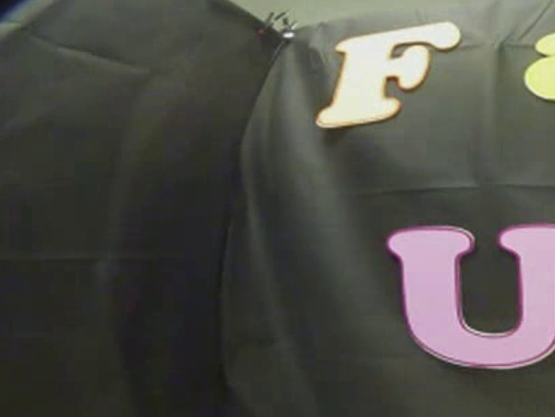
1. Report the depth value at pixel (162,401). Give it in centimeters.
About 73.8 cm from the camera.
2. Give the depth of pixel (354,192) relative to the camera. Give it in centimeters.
The depth is 80.8 cm.
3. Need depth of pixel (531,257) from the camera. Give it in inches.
Somewhere near 22.9 in.
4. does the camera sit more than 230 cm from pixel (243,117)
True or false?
false
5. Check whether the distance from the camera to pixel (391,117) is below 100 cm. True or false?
true
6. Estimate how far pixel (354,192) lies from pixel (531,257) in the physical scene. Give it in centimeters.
35.5 cm
